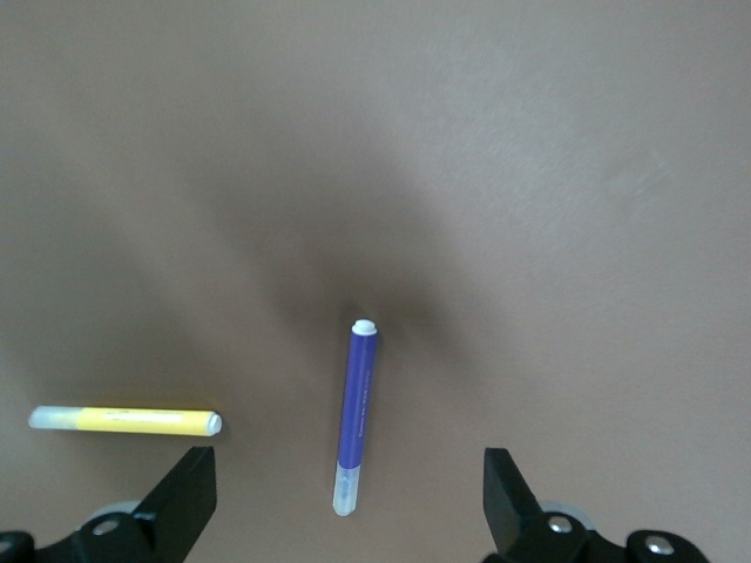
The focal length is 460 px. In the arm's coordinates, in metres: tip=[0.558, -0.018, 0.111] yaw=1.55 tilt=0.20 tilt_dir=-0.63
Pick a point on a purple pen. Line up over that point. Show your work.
Purple pen: pixel (364, 337)
Where the gripper would land: (384, 339)
Error right in the picture: about -0.011 m
Error up in the picture: about 0.005 m
Picture right, in the arm's axes = (cos(yaw), sin(yaw)) = (cos(1.55), sin(1.55)) = (0.021, 1.000)
Picture up, in the arm's axes = (-sin(yaw), cos(yaw)) = (-1.000, 0.021)
Move = error right * picture right + error up * picture up = -0.011 * (0.021, 1.000) + 0.005 * (-1.000, 0.021) = (-0.005, -0.011) m
Target = tip + move = (0.558, -0.018) + (-0.005, -0.011) = (0.553, -0.029) m
Distance to move = sqrt((-0.005)^2 + (-0.011)^2) = 0.012 m
Lined up before the move (within 0.02 m)? 0.012 < 0.02, so yes
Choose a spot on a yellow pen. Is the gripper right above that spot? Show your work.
Yellow pen: pixel (100, 419)
Where the gripper would land: (384, 339)
Error right in the picture: about -0.193 m
Error up in the picture: about -0.058 m
Picture right, in the arm's axes = (cos(yaw), sin(yaw)) = (cos(1.55), sin(1.55)) = (0.021, 1.000)
Picture up, in the arm's axes = (-sin(yaw), cos(yaw)) = (-1.000, 0.021)
Move = error right * picture right + error up * picture up = -0.193 * (0.021, 1.000) + (-0.058) * (-1.000, 0.021) = (0.054, -0.194) m
Target = tip + move = (0.558, -0.018) + (0.054, -0.194) = (0.612, -0.212) m
Distance to move = sqrt(0.054^2 + (-0.194)^2) = 0.201 m
Lined up (within 0.02 m)? 0.201 >= 0.02, so no
